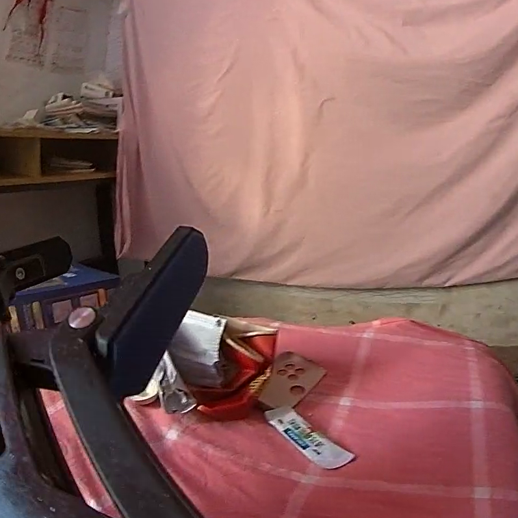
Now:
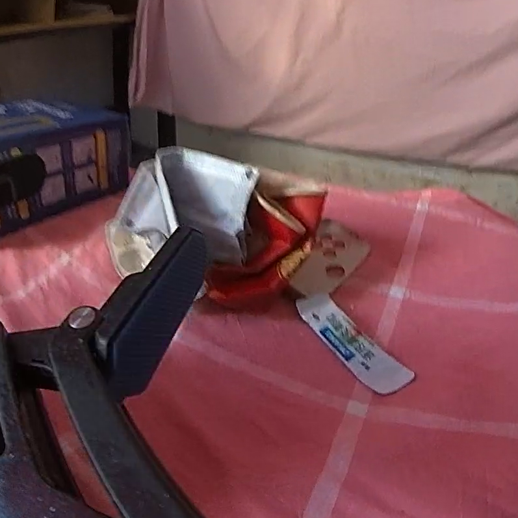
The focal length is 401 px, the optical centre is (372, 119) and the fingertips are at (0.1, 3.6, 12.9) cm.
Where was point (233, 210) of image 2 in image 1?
[210, 348]
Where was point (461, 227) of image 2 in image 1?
[402, 347]
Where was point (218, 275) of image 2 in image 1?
[203, 395]
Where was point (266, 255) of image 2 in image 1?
[238, 379]
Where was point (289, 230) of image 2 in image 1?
[253, 361]
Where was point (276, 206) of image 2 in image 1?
[241, 344]
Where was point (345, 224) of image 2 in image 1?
[303, 355]
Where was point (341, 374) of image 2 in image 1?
[297, 458]
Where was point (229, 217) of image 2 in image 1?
[208, 354]
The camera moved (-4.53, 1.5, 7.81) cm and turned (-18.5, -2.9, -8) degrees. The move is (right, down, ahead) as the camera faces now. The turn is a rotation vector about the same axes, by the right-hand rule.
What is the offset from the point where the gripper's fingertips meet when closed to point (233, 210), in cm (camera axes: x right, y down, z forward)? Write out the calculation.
In image 1: (210, 348)
Lens distortion: too large to triangulate
Estimated depth ≈ 20.6 cm
Right of the camera ≈ -7.6 cm
Down from the camera ≈ 5.0 cm
Offset = (right, down, depth) - fingertips = (-7.6, 5.0, 20.6) - (0.1, 3.6, 12.9) = (-7.7, 1.4, 7.7) cm
Would closing now pinch that exact spot? no
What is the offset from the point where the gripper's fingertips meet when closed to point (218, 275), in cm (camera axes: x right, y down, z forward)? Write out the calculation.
In image 1: (203, 395)
Lens distortion: too large to triangulate
Estimated depth ≈ 19.3 cm
Right of the camera ≈ -8.3 cm
Down from the camera ≈ 8.4 cm
Offset = (right, down, depth) - fingertips = (-8.3, 8.4, 19.3) - (0.1, 3.6, 12.9) = (-8.4, 4.8, 6.4) cm
Would closing now pinch that exact spot? no
